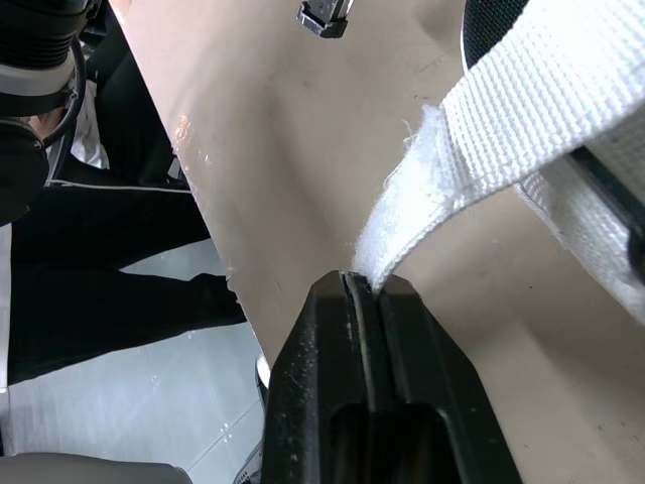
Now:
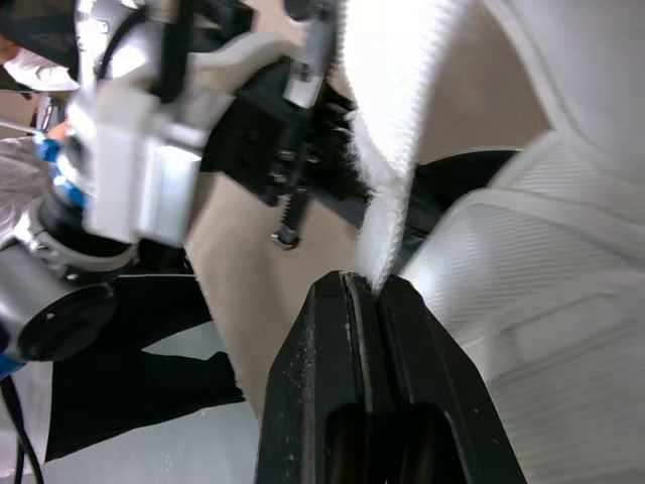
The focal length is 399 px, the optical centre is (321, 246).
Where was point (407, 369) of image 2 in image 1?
on the gripper
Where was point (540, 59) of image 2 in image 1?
out of view
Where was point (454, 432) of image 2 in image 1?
on the gripper
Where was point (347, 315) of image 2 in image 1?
on the gripper
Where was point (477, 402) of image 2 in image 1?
on the gripper
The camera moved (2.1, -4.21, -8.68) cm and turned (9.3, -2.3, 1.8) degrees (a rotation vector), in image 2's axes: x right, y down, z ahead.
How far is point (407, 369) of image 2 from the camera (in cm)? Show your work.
In image 1: it moves with the camera, so can't triangulate
Depth by eye ~ 6.1 cm
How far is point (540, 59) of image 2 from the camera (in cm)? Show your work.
In image 1: out of view, so can't triangulate
Depth by eye ~ 13.3 cm
